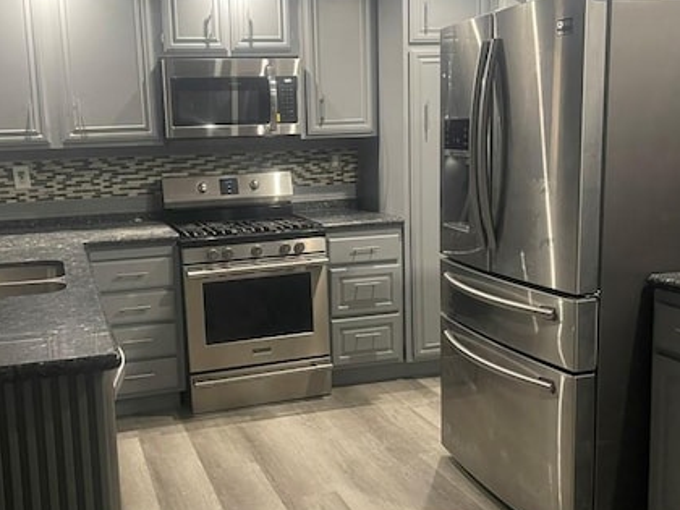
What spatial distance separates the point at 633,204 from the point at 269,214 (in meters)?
2.26

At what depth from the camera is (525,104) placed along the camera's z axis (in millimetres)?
2379

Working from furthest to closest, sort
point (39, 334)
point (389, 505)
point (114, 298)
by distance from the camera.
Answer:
point (114, 298), point (389, 505), point (39, 334)

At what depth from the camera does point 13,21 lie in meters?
3.39

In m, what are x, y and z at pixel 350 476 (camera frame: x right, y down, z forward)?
(0.04, 0.90, 2.99)

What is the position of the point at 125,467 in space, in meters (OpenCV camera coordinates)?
(-0.91, 0.90, 3.05)

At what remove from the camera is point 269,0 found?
12.5 feet

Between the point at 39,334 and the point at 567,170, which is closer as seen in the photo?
the point at 39,334

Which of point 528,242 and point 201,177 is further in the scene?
point 201,177

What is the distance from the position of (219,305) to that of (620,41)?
7.11 ft

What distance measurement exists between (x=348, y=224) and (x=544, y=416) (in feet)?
5.46

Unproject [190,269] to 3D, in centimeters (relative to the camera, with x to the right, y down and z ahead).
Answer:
(-73, 7, 349)

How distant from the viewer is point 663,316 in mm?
2297

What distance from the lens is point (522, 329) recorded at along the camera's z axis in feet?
8.20

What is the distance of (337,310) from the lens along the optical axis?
3912 millimetres

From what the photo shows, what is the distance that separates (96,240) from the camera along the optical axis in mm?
3337

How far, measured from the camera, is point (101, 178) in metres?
3.92

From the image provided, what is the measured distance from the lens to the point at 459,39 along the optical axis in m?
2.71

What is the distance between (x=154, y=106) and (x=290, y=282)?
114cm

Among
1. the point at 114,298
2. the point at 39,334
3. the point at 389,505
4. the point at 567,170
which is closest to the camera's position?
the point at 39,334

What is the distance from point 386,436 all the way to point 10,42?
8.47ft

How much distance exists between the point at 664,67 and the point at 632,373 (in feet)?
3.10
